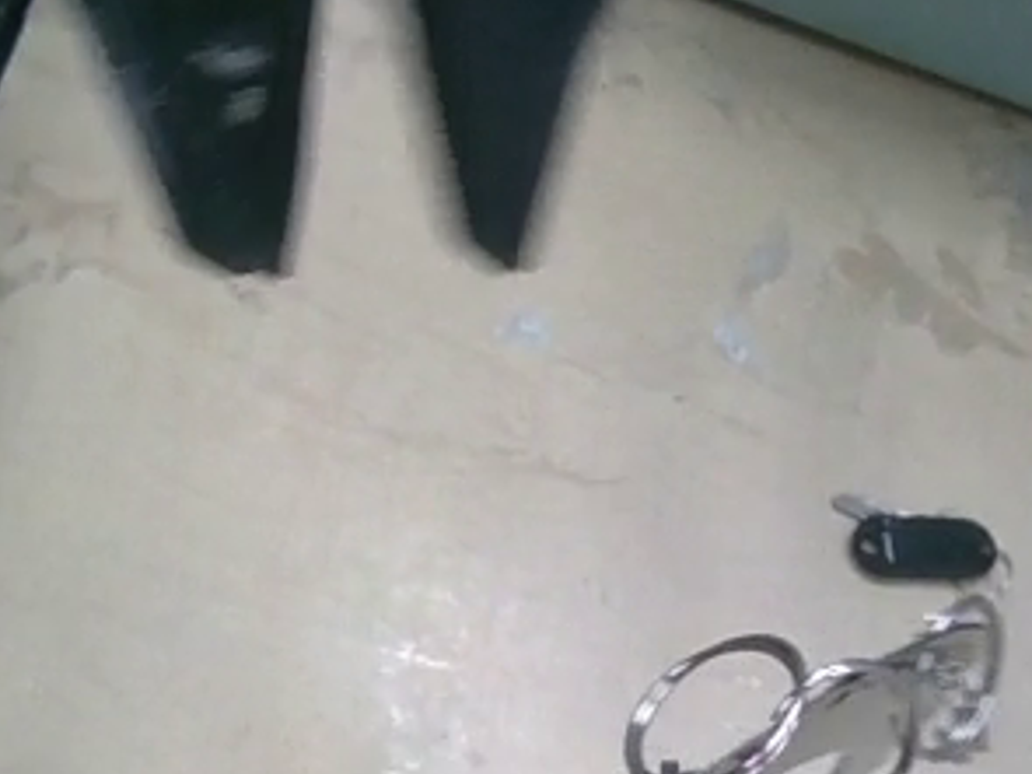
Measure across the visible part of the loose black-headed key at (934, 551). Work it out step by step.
True span ≈ 4.7 cm
Edge pixels: (852, 536), (993, 563)
Span in the image = √((993 − 852)² + (563 − 536)²) = 144 px
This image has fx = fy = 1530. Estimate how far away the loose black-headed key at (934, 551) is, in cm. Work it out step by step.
Distance from the camera = focal length × true span / span in the image = 1530 × 4.7 / 144 = 49.9 cm
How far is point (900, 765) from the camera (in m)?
0.446
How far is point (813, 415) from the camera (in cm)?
50.6
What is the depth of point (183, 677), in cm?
41.4
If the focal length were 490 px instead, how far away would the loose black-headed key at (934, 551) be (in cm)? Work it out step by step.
Distance from the camera = focal length × true span / span in the image = 490 × 4.7 / 144 = 16.0 cm
